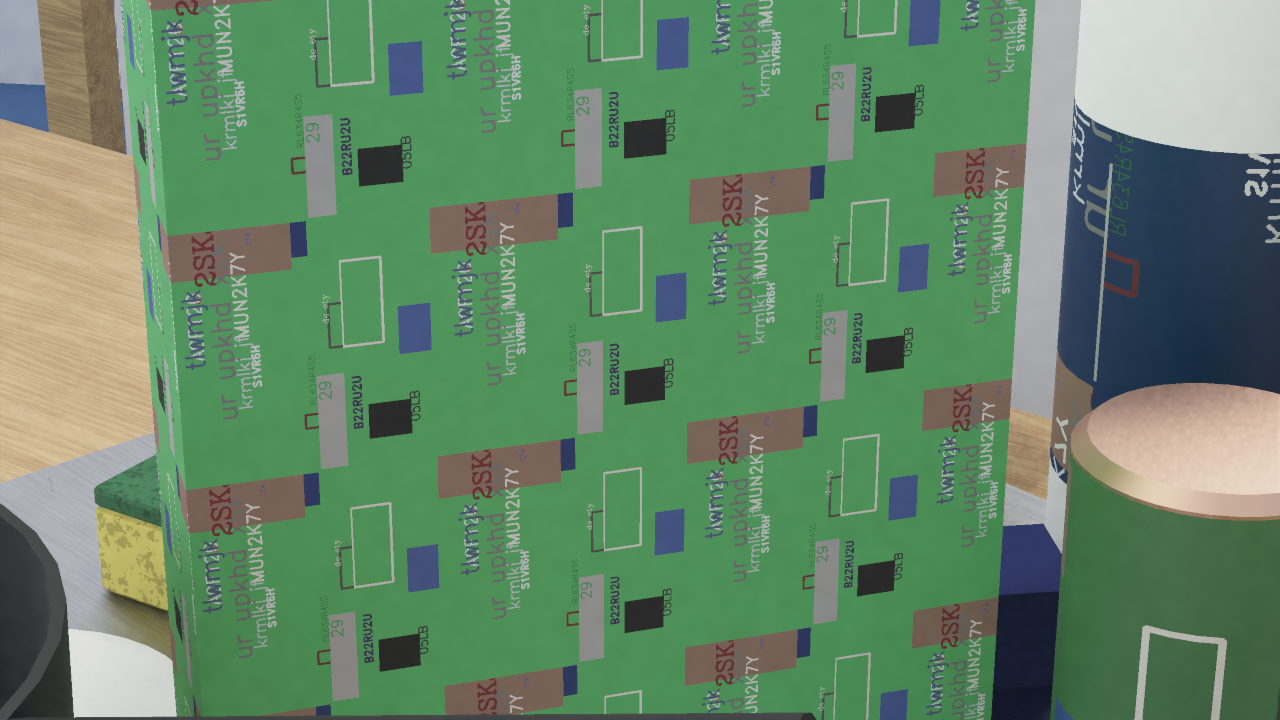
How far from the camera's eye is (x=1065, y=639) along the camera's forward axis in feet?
2.245

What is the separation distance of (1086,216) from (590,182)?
0.209 m

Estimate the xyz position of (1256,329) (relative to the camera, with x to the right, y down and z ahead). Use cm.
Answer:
(17.3, -0.9, 75.1)

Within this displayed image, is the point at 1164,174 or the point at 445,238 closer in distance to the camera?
the point at 445,238

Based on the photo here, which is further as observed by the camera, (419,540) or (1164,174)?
(1164,174)

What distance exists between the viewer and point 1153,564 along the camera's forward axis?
649 mm

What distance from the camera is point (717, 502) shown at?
657 mm

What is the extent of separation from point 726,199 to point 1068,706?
6.57 inches

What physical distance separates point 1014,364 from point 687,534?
582mm

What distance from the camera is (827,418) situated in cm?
65.7

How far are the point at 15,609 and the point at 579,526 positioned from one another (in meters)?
0.134

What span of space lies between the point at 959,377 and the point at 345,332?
15.7 cm

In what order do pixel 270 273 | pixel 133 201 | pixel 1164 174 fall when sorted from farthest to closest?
pixel 133 201 → pixel 1164 174 → pixel 270 273

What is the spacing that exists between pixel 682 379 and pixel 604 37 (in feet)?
0.291

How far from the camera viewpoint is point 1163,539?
64.5 centimetres

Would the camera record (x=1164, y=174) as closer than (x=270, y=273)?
No

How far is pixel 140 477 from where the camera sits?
0.817m

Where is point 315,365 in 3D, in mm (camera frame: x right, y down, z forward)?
(-74, 1, 609)

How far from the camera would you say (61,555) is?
2.776 ft

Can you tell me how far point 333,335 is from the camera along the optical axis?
0.608 meters

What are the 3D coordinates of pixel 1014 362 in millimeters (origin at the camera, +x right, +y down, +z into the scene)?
(170, 1, 1215)

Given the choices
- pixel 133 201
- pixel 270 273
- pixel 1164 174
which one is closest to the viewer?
pixel 270 273

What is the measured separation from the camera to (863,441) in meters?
0.663
